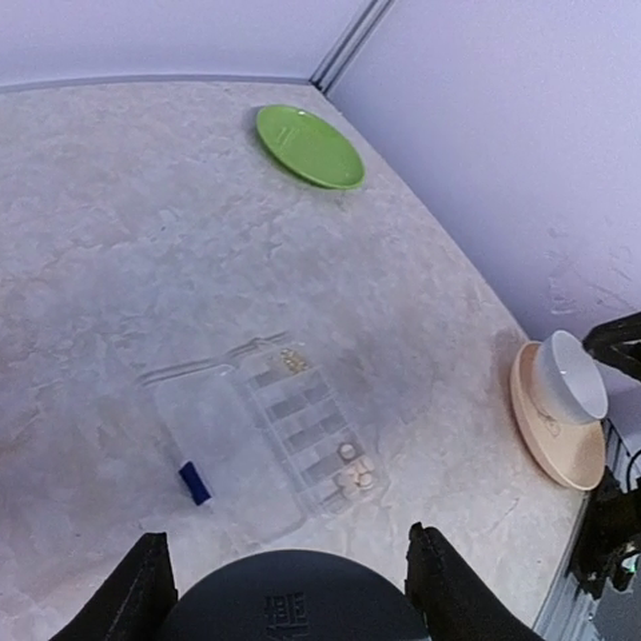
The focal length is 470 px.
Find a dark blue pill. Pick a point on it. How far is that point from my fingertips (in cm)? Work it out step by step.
Where the fingertips would meet: pixel (289, 554), depth ≈ 9.4 cm
Dark blue pill: pixel (195, 482), depth ≈ 26.5 cm
Forward = object depth − fingertip depth = 26.5 − 9.4 = 17.1 cm
Right of the fingertips ≈ -5.3 cm
Down from the fingertips ≈ 4.4 cm
Total distance = √(forward² + right² + down²) = √(17.1² + (-5.3)² + 4.4²) = 18.4 cm
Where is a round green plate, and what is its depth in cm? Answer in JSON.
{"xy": [311, 144], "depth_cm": 55.9}
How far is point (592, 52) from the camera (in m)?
0.47
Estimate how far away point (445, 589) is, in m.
0.07
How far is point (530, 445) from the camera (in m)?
0.45
